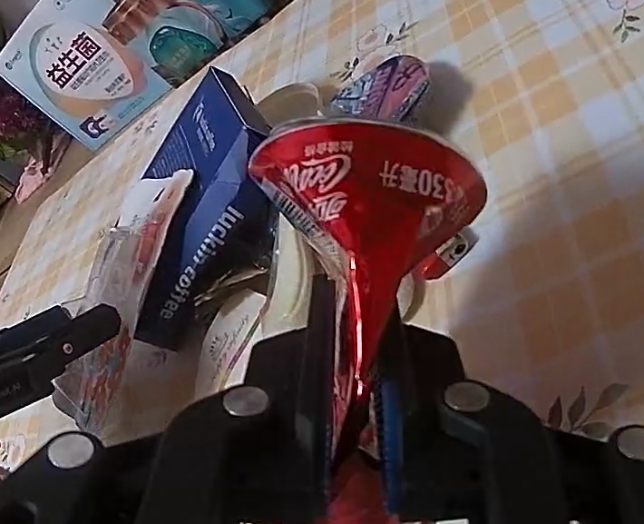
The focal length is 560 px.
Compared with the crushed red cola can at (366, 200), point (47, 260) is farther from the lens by 20.7 inches.
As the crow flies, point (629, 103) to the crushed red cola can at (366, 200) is 6.5 inches.
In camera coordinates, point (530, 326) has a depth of 7.4 inches.
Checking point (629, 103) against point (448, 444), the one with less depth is point (448, 444).
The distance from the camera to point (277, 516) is 2.8 inches.
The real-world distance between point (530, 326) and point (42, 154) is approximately 45.0 inches.
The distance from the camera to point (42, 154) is 42.6 inches.
